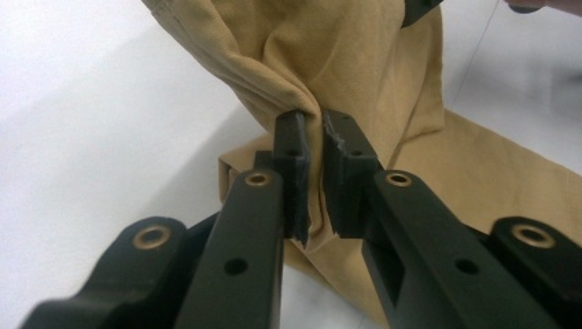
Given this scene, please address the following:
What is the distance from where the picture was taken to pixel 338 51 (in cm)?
11.1

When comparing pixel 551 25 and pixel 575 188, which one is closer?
pixel 575 188

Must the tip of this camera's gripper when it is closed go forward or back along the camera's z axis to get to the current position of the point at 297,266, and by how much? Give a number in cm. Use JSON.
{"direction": "forward", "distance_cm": 4.9}

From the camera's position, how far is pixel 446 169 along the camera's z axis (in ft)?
0.659

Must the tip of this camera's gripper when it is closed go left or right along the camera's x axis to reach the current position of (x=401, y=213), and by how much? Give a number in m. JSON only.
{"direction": "right", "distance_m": 0.018}

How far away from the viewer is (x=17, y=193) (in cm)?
15.8

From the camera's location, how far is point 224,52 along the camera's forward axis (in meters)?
0.097

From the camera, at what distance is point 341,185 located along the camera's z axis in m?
0.081

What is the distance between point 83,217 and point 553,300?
0.187 metres

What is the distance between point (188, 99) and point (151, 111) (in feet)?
0.084

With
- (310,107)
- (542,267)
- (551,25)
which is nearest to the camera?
(542,267)

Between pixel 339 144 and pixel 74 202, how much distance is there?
0.152 metres

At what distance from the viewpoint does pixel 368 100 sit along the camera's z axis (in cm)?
12.4

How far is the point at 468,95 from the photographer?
0.815 feet

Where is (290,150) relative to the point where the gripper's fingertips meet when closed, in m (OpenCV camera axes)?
(-0.005, 0.000, -0.022)

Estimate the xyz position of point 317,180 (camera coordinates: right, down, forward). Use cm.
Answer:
(0.9, 0.5, 10.0)

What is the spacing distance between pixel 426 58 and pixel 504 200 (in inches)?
4.16

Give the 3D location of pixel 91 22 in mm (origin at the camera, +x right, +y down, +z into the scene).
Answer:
(-158, -112, 233)

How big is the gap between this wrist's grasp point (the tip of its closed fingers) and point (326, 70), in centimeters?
3.2

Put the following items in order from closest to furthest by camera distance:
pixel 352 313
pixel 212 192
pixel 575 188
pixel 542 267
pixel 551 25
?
pixel 542 267 < pixel 352 313 < pixel 212 192 < pixel 575 188 < pixel 551 25

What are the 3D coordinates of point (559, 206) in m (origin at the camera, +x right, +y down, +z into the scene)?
(0.173, 0.027, 0.190)

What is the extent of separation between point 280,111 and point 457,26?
0.283 meters

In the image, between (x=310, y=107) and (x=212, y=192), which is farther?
(x=212, y=192)

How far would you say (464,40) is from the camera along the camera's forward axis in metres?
0.290

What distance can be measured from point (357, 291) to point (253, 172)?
96 mm

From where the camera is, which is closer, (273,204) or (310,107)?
(273,204)

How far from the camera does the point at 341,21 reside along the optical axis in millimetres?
110
